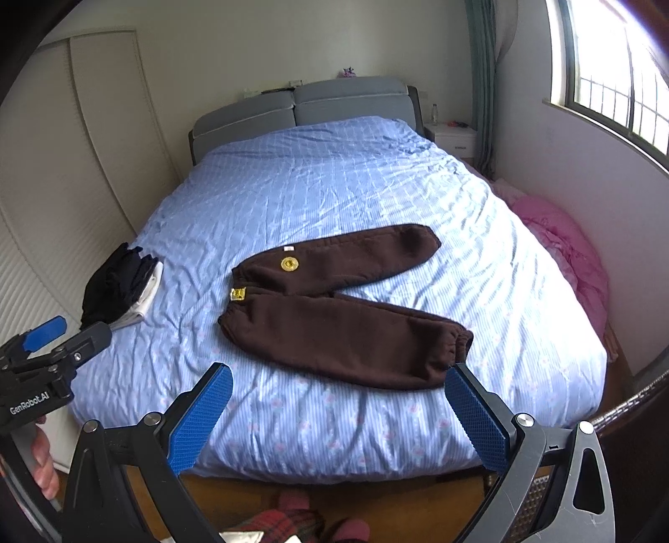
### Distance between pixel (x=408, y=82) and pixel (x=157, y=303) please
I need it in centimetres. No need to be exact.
234cm.

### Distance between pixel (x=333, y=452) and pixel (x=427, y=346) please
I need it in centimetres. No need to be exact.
25cm.

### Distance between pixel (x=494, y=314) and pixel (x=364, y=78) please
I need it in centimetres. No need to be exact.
198cm.

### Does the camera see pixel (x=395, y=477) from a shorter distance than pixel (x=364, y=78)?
Yes.

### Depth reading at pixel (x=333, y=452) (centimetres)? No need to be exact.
39cm.

